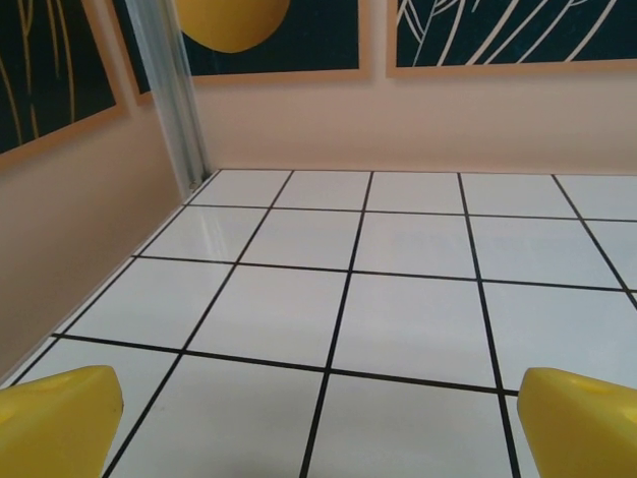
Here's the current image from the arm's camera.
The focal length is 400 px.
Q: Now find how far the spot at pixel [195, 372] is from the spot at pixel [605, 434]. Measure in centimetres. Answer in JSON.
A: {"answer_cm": 23.0}
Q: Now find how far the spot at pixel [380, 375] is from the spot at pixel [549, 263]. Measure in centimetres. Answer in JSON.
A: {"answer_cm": 17.6}
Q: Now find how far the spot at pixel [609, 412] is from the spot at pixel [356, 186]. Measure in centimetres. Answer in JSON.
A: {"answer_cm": 40.0}
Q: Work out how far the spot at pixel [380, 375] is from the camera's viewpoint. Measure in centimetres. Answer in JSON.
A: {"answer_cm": 24.2}
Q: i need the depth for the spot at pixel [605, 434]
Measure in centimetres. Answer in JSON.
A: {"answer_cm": 6.9}
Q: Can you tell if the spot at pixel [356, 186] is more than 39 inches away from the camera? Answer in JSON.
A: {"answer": false}
